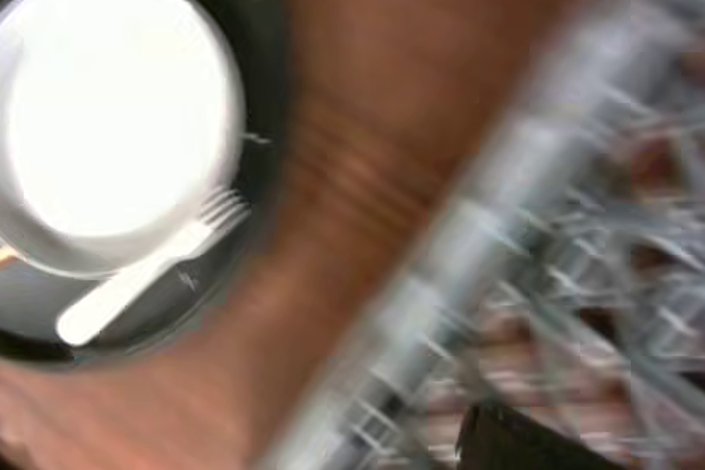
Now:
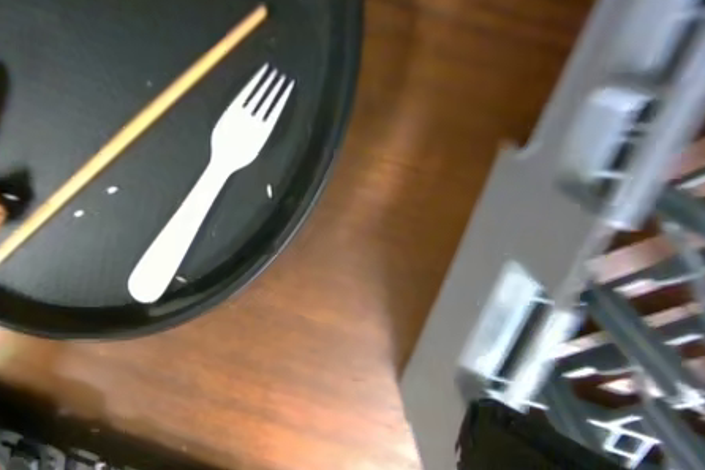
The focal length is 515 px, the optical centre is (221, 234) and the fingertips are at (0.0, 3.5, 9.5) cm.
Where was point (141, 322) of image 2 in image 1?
[52, 359]
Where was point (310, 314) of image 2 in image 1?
[191, 399]
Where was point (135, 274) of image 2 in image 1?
[62, 317]
